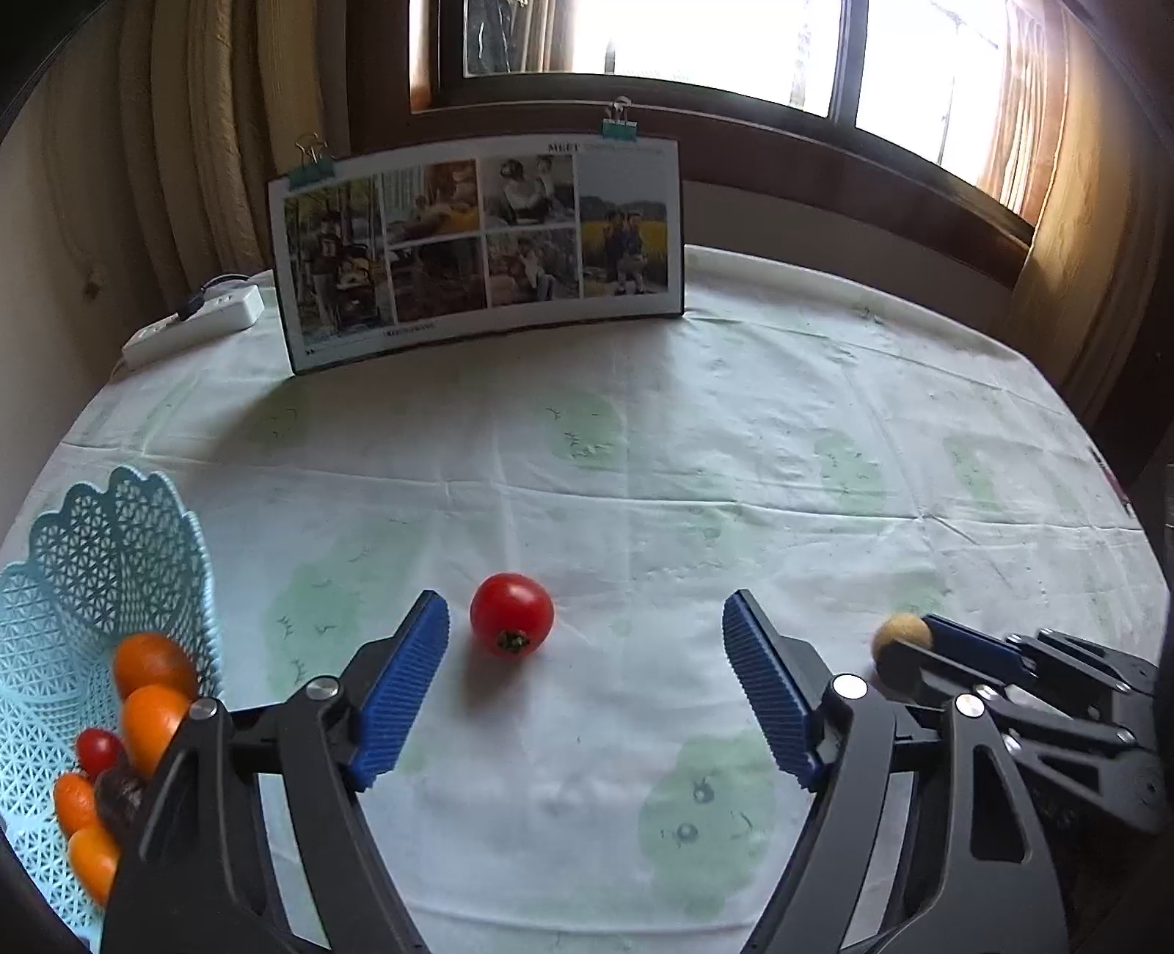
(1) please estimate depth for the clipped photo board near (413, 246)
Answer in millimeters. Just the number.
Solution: 250
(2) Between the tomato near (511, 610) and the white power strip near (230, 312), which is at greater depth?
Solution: white power strip
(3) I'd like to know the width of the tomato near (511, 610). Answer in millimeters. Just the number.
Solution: 27
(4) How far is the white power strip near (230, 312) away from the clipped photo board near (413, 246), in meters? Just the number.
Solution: 0.228
